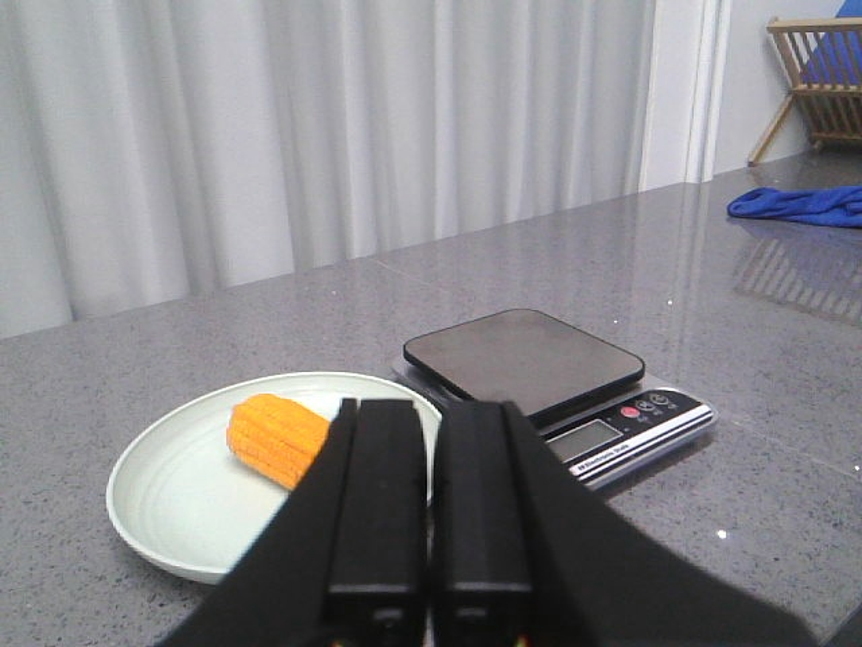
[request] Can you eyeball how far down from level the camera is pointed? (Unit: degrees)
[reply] 23 deg
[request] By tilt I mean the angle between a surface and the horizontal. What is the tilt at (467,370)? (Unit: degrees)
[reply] 5 deg
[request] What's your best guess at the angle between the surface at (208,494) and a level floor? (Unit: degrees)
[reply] 3 deg
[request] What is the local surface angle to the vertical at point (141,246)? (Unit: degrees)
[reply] 3 deg
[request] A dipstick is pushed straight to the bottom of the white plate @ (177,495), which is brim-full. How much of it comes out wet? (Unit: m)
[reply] 0.024 meters
